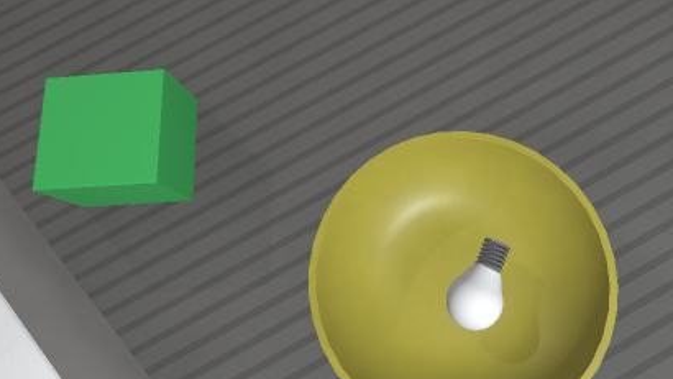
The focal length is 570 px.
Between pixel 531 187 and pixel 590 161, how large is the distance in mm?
39

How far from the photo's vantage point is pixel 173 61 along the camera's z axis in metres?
0.30

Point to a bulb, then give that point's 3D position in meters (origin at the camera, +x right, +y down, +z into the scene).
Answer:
[480, 289], at (0.057, 0.040, 0.225)

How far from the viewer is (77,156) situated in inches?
9.92

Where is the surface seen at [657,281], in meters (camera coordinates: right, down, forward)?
(0.139, 0.040, 0.239)

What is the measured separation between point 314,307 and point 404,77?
0.12 m

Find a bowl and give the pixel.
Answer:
(412,263)

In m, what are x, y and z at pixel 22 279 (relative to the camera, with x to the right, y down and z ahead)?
(-0.125, 0.036, 0.243)

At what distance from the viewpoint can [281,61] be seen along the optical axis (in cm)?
29.0

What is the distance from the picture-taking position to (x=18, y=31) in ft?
1.05

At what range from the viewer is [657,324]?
0.23 metres

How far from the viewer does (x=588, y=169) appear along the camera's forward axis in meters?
0.25

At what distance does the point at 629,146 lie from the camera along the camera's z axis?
0.25 metres

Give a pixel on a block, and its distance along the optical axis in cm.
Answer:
[117,138], 25.1 cm

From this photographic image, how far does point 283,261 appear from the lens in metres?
0.27
